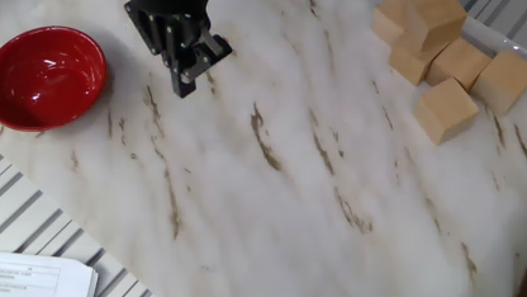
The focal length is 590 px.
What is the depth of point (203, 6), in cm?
52.0
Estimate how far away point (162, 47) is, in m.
0.564
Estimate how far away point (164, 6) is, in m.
0.499
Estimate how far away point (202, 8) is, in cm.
51.9
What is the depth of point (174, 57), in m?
0.557
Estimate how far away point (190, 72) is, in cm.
56.0
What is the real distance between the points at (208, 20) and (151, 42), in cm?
8.8
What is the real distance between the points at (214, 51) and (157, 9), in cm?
6.2
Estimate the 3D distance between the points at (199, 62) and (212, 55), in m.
0.021
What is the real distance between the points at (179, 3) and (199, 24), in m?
0.033
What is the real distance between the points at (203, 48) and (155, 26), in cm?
5.3
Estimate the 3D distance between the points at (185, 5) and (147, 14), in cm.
5.8
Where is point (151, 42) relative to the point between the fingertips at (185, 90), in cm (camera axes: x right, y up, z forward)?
-2.7, 4.9, -3.3
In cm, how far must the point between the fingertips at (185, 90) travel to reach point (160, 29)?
8.7
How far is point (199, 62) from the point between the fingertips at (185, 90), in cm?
8.8
